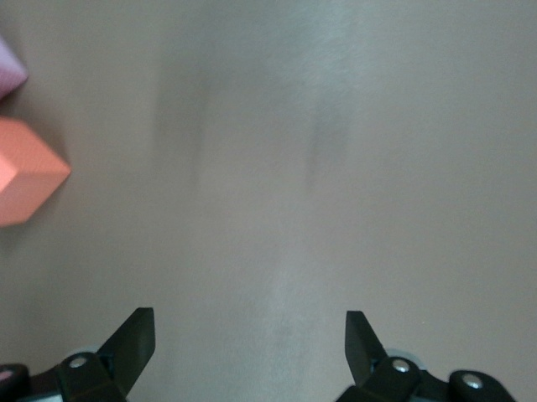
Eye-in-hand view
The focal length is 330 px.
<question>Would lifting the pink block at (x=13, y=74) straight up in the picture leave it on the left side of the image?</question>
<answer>yes</answer>
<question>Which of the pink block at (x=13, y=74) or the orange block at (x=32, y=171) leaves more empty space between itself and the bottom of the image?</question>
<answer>the pink block</answer>
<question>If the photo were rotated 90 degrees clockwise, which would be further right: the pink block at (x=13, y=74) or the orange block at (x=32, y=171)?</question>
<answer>the pink block</answer>
